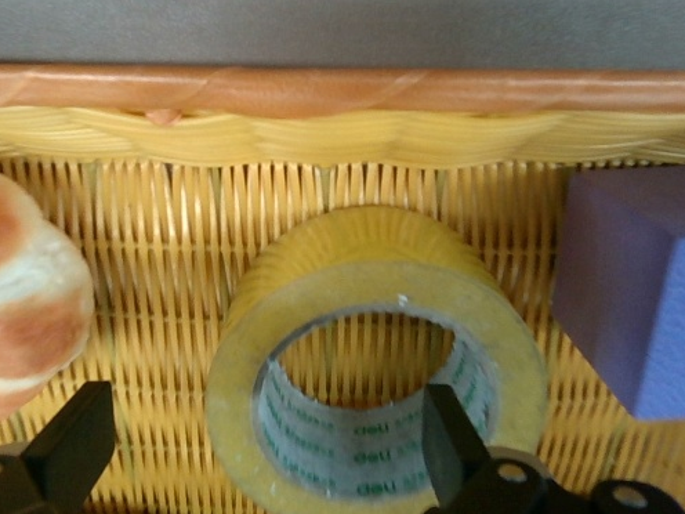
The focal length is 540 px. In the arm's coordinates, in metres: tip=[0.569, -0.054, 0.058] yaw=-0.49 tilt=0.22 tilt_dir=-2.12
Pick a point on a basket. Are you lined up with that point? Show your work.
Basket: at (169, 206)
Spot straight below the gripper: (270, 391)
Offset right in the picture ≈ -0.040 m
Offset up in the picture ≈ 0.050 m
Picture right, in the arm's axes = (cos(yaw), sin(yaw)) = (cos(-0.49), sin(-0.49)) = (0.882, -0.471)
Picture up, in the arm's axes = (-sin(yaw), cos(yaw)) = (0.471, 0.882)
Move = offset right * picture right + offset up * picture up = -0.040 * (0.882, -0.471) + 0.050 * (0.471, 0.882) = (-0.012, 0.063) m
Goal = tip + move = (0.569, -0.054) + (-0.012, 0.063) = (0.557, 0.009) m
Length of the move = sqrt((-0.012)^2 + 0.063^2) = 0.064 m
Lined up (within 0.02 m)? 0.064 >= 0.02, so no
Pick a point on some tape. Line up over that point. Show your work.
Tape: at (339, 470)
Spot straight below the gripper: (270, 391)
Offset right in the picture ≈ 0.023 m
Offset up in the picture ≈ -0.045 m
Picture right, in the arm's axes = (cos(yaw), sin(yaw)) = (cos(-0.49), sin(-0.49)) = (0.882, -0.471)
Picture up, in the arm's axes = (-sin(yaw), cos(yaw)) = (0.471, 0.882)
Move = offset right * picture right + offset up * picture up = 0.023 * (0.882, -0.471) + (-0.045) * (0.471, 0.882) = (-0.001, -0.051) m
Goal = tip + move = (0.569, -0.054) + (-0.001, -0.051) = (0.568, -0.105) m
Length of the move = sqrt((-0.001)^2 + (-0.051)^2) = 0.051 m
Lined up before the move (within 0.02 m)? 0.051 >= 0.02, so no
